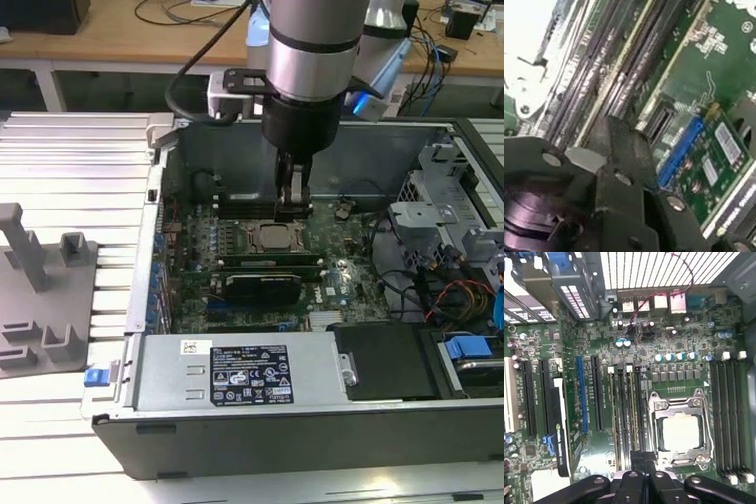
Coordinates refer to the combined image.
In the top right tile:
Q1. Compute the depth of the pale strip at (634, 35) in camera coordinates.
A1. The camera is 24.3 cm from the pale strip at (634, 35).

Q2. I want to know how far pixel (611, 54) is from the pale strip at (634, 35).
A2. Just about 1.5 cm.

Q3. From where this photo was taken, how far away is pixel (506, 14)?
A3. Around 23.1 cm.

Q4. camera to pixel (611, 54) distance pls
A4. Around 24.7 cm.

